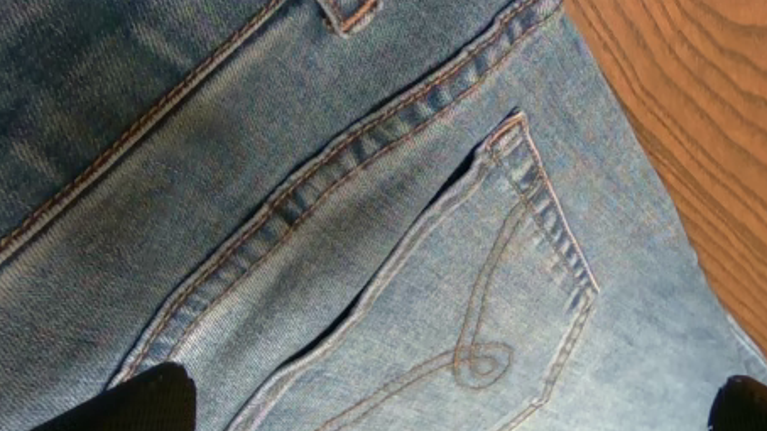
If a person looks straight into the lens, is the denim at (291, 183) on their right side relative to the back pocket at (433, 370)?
yes
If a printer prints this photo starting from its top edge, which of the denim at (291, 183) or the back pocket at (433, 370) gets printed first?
the denim
